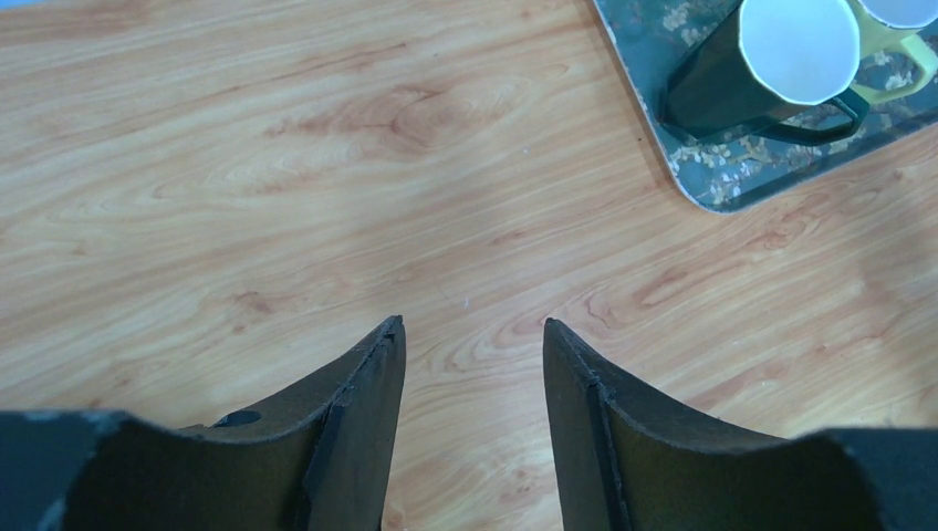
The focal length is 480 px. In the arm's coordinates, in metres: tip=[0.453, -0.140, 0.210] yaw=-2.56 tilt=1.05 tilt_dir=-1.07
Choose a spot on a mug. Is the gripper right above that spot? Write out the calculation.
Mug: pixel (773, 65)
Going straight down, the gripper lands at: (429, 336)
Offset right in the picture ~ 0.189 m
Offset up in the picture ~ 0.160 m
Picture right, in the arm's axes = (cos(yaw), sin(yaw)) = (cos(-2.56), sin(-2.56)) = (-0.836, -0.549)
Picture up, in the arm's axes = (-sin(yaw), cos(yaw)) = (0.549, -0.836)
Move = offset right * picture right + offset up * picture up = 0.189 * (-0.836, -0.549) + 0.160 * (0.549, -0.836) = (-0.070, -0.238) m
New position = tip + move = (0.453, -0.140) + (-0.070, -0.238) = (0.383, -0.378) m
Distance to move = sqrt((-0.070)**2 + (-0.238)**2) = 0.248 m
Lined up (within 0.02 m)? 0.248 >= 0.02, so no
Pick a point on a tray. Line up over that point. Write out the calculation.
Tray: pixel (728, 176)
Going straight down, the gripper lands at: (429, 336)
Offset right in the picture ~ 0.242 m
Offset up in the picture ~ 0.135 m
Picture right, in the arm's axes = (cos(yaw), sin(yaw)) = (cos(-2.56), sin(-2.56)) = (-0.836, -0.549)
Picture up, in the arm's axes = (-sin(yaw), cos(yaw)) = (0.549, -0.836)
Move = offset right * picture right + offset up * picture up = 0.242 * (-0.836, -0.549) + 0.135 * (0.549, -0.836) = (-0.128, -0.246) m
New position = tip + move = (0.453, -0.140) + (-0.128, -0.246) = (0.325, -0.386) m
Distance to move = sqrt((-0.128)**2 + (-0.246)**2) = 0.277 m
Already lined up (within 0.02 m)? 0.277 >= 0.02, so no
